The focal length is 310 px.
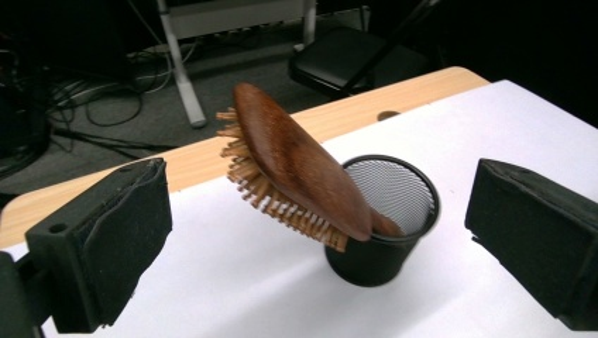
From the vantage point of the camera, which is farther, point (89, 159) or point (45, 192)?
point (89, 159)

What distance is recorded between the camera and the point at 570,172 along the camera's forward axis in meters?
0.41

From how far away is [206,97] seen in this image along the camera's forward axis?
60.22 inches

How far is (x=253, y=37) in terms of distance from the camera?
199.0 cm

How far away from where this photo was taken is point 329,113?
0.51 meters

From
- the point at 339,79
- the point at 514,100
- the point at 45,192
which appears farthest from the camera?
the point at 339,79

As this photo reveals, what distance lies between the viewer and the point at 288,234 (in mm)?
334

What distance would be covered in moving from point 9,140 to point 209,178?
122.8cm

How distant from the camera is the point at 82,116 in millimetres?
1404

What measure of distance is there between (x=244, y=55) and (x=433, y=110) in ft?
5.12

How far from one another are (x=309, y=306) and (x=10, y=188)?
1.37m

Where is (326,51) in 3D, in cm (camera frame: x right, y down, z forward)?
(9.4, -40.2, 104.1)

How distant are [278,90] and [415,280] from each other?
1408 millimetres

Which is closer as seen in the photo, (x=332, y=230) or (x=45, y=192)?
(x=332, y=230)

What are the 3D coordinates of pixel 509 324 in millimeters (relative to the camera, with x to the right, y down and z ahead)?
(193, 143, 278)

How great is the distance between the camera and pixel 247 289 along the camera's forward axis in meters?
0.29

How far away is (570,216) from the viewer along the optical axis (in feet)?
0.21

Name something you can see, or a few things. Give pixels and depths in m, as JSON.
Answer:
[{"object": "brush", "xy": [296, 165], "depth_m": 0.145}]
